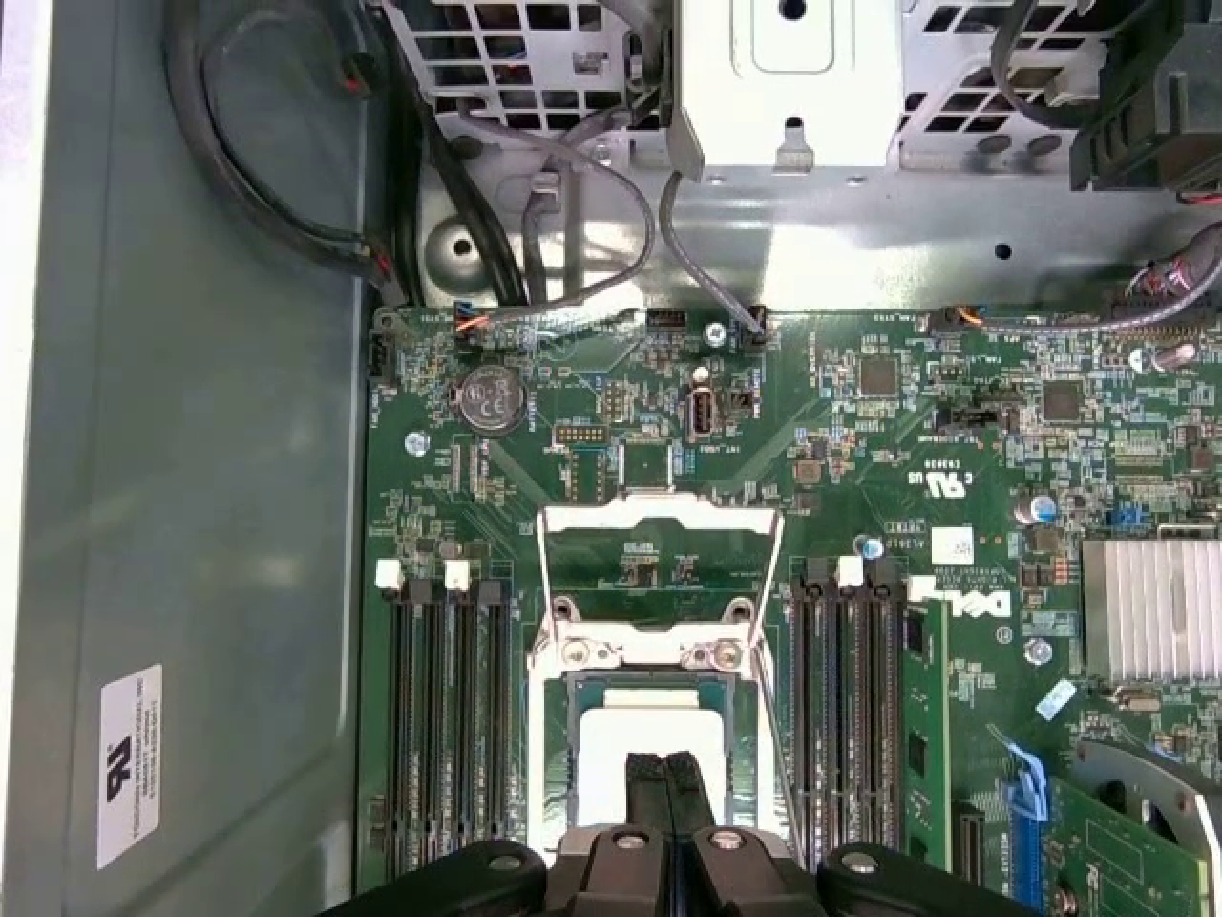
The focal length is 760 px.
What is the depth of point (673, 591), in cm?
23.6
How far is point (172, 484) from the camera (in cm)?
14.0
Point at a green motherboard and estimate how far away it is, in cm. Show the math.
Position in the image: (919, 469)
Endpoints: (789, 838), (793, 311)
Span in the image = sqrt((793 - 789)**2 + (838 - 311)**2) = 527 px
Real span ~ 16.3 cm
Distance from the camera = focal length * real span / span in the image = 760 * 16.3 / 527 = 23.5 cm
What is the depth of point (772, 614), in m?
0.234
